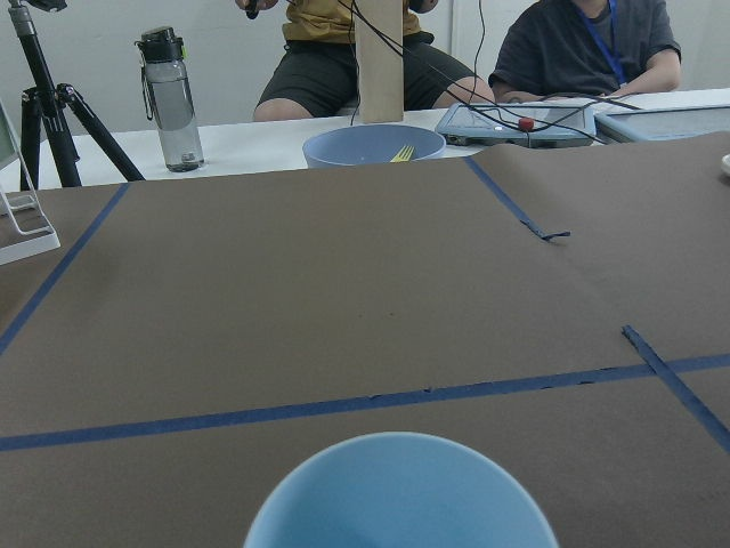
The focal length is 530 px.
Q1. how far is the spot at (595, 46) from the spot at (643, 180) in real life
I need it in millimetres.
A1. 1104mm

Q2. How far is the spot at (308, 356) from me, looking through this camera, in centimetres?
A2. 33cm

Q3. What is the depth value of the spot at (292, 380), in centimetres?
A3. 31cm

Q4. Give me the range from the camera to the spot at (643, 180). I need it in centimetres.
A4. 56cm

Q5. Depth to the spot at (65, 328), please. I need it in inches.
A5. 14in

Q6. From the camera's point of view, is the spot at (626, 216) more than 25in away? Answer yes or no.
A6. no

